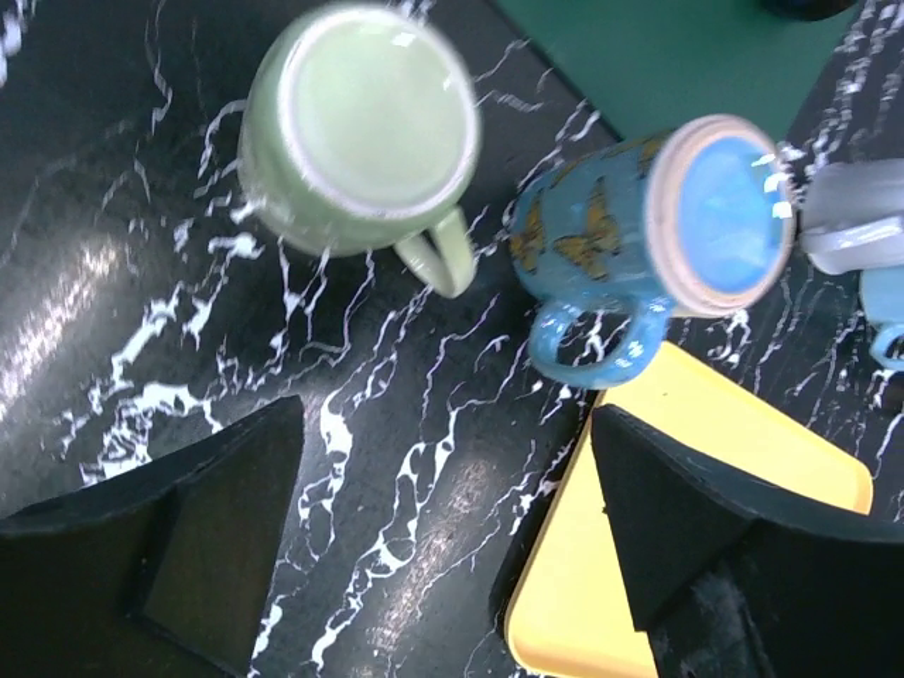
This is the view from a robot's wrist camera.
From the camera's point of view, which way should the gripper move to reach the light blue cup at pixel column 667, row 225, left or right?

right

In a horizontally flipped copy of this photo, which side of the light blue cup would the handle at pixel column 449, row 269 be on: right or left?

right

Scrolling through this picture from its upper end, which of the handle or the mug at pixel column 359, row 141 do you come across first?

the mug

